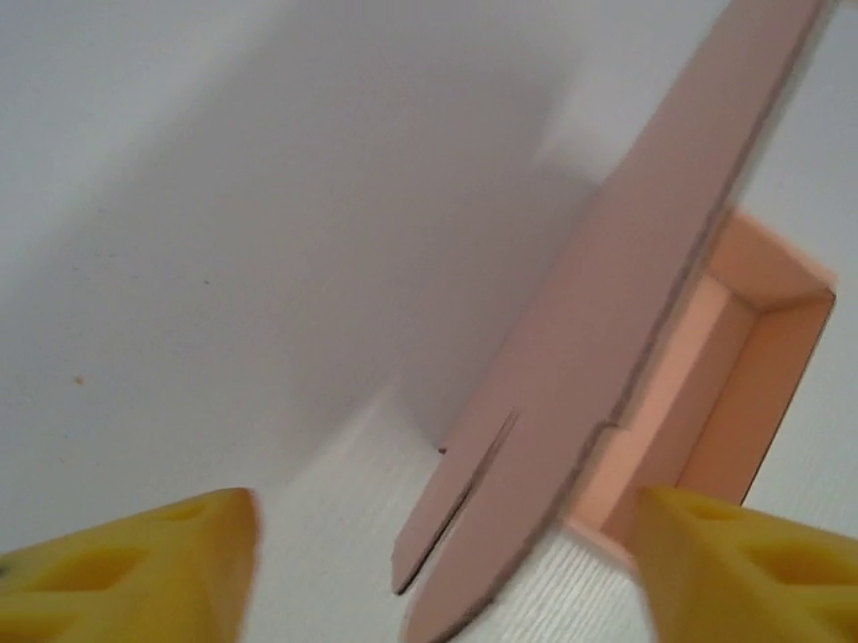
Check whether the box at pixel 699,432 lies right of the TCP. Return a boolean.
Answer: True
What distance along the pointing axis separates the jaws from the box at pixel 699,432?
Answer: I'd say 5.1 inches.
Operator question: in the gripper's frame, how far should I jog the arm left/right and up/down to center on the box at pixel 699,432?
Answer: Shift 4.9 inches to the right and 3.2 inches down.
